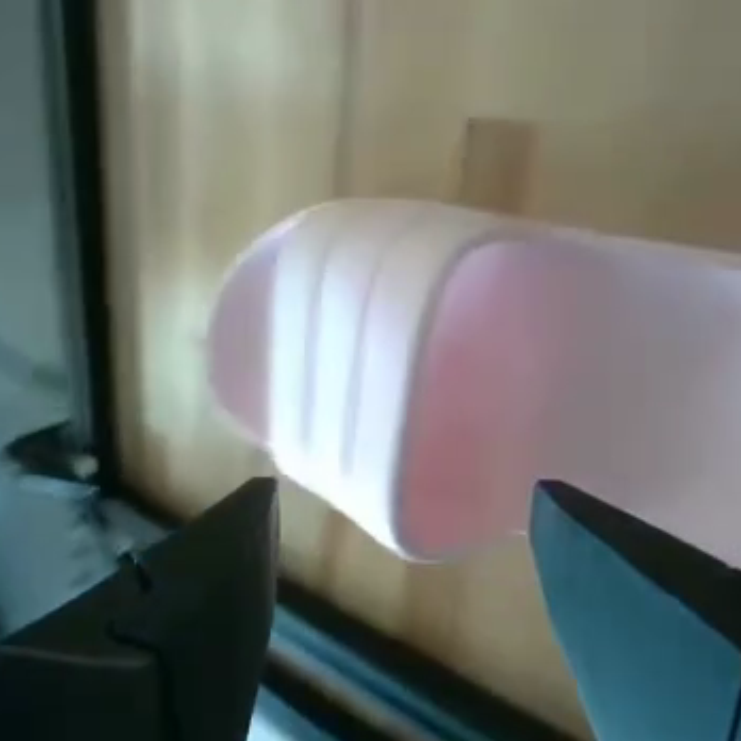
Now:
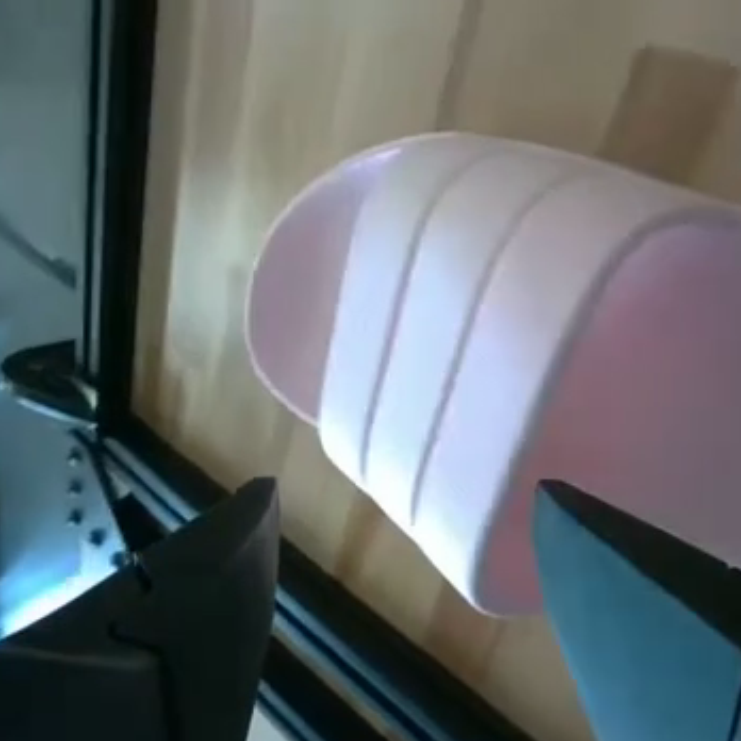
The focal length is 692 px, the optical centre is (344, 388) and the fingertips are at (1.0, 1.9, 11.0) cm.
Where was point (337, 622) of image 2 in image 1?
[323, 624]
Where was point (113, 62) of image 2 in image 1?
[73, 181]
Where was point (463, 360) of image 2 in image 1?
[360, 373]
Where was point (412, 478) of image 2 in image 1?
[340, 463]
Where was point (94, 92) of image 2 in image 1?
[59, 208]
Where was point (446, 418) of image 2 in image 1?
[356, 412]
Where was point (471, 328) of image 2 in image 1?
[362, 342]
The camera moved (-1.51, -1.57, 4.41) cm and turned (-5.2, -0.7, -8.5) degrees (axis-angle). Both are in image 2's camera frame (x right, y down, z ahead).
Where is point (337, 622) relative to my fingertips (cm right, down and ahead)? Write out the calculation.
In image 1: (323, 624)
Lens distortion: small
Without the rotation = (323, 624) rotated by (5.2, 0.7, 8.5) degrees = (303, 551)
Parallax in y = 551 - 622 = -71 px
Pixels from centre = 551 - 388 = 163 px
Depth = (focal length · move down - pixels from centre · move ahead) / parallax = (692 · (-1.57) - 163 · 4.41) / (-71) = (-1086.44 - 718.83) / (-71) = -1805.27 / (-71) = 25.4 cm
Right of the camera = (x - centre x) · depth / focal length = (337 - 344) · 25.4 / 692 = -0.3 cm
Down from the camera = (y - centre y) · depth / focal length = (622 - 388) · 25.4 / 692 = 8.6 cm
From the fingertips = (right, down, depth) - fingertips = (-0.3, 8.6, 25.4) - (1.0, 1.9, 11.0) = (-1.3, 6.7, 14.4) cm
Between the fingers? no
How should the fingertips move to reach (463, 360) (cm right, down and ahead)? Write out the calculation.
In image 1: (360, 373)
Lens distortion: small
Without the rotation = (360, 373) rotated by (5.2, 0.7, 8.5) degrees = (375, 313)
Parallax in x = 375 - 463 = -88 px
Pixels from centre = 375 - 344 = 31 px
Depth = (focal length · move right - pixels from centre · move ahead) / parallax = (692 · (-1.51) - 31 · 4.41) / (-88) = (-1044.92 - 136.71) / (-88) = -1181.63 / (-88) = 13.4 cm
Right of the camera = (x - centre x) · depth / focal length = (463 - 344) · 13.4 / 692 = 2.3 cm
Down from the camera = (y - centre y) · depth / focal length = (360 - 388) · 13.4 / 692 = -0.5 cm
From the fingertips = (right, down, depth) - fingertips = (2.3, -0.5, 13.4) - (1.0, 1.9, 11.0) = (1.3, -2.4, 2.4) cm
Between the fingers? no
